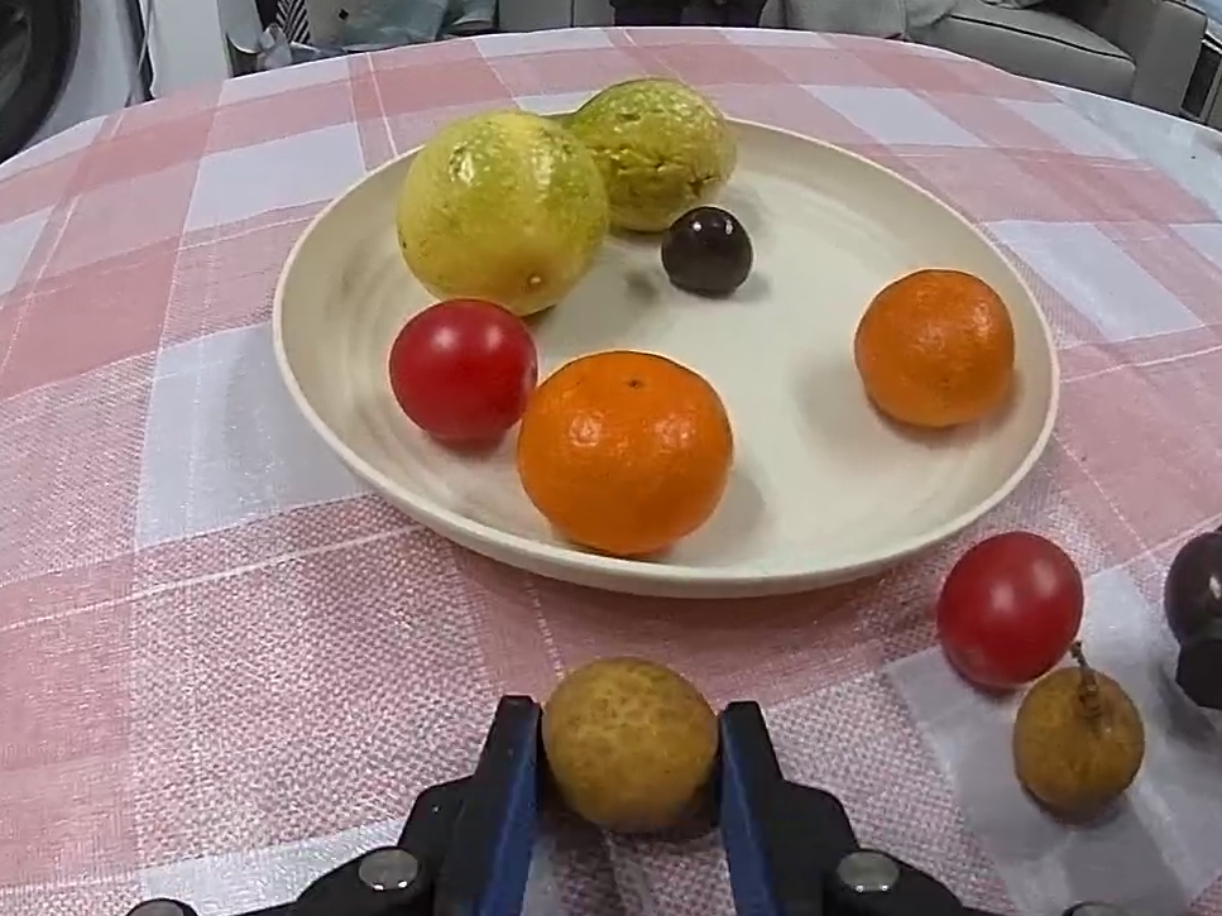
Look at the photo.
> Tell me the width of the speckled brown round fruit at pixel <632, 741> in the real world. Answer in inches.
Maybe 1.0 inches.
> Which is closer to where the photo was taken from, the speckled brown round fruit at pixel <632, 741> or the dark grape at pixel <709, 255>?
That would be the speckled brown round fruit.
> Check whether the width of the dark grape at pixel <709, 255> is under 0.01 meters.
no
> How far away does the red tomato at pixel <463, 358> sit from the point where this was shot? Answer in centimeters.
15.0 centimeters.
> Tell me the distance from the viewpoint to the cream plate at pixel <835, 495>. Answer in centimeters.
That's 16.7 centimeters.
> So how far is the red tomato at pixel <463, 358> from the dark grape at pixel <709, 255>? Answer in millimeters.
Roughly 83 millimeters.
